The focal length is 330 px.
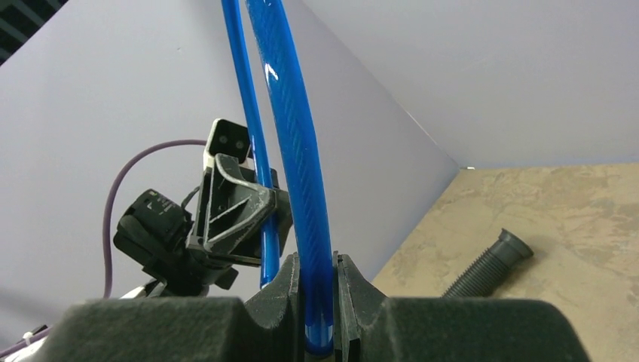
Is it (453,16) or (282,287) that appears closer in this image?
(282,287)

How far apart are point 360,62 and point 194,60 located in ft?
1.29

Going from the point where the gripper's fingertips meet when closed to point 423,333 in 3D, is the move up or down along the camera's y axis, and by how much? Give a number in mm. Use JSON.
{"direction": "up", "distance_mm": 21}

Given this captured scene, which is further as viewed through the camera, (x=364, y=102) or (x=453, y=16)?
(x=364, y=102)

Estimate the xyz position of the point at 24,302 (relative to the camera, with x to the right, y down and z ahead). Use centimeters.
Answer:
(-63.0, 24.7, 67.7)

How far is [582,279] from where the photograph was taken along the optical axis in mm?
404

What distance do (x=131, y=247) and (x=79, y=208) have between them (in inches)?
18.78

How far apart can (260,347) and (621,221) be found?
0.54 metres

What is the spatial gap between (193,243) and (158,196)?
0.353ft

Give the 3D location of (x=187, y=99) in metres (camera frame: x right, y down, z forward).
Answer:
(-0.309, -0.190, 0.730)

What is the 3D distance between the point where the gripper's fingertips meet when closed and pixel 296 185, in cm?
5.3

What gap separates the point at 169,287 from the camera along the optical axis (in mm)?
348

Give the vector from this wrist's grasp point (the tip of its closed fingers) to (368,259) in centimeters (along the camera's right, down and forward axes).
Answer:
(11.2, 15.1, 68.2)

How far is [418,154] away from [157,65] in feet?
2.15

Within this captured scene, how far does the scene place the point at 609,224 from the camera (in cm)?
42.9

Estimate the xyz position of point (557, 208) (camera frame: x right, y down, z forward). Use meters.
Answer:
(0.369, 0.037, 0.514)

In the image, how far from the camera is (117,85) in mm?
699

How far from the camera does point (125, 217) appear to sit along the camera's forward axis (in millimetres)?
324

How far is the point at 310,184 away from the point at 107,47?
801 millimetres

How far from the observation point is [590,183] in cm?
50.0

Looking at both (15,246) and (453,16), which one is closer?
(453,16)

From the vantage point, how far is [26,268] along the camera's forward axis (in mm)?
676

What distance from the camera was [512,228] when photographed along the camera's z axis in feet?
1.83

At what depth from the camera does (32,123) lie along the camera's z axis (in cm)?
66.9

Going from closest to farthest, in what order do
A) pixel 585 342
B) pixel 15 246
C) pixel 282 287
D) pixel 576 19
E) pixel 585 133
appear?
pixel 585 342, pixel 282 287, pixel 576 19, pixel 585 133, pixel 15 246

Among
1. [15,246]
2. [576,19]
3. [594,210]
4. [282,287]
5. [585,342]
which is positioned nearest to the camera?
[585,342]

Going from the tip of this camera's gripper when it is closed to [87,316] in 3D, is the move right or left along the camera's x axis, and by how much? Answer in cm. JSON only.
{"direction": "left", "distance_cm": 2.2}
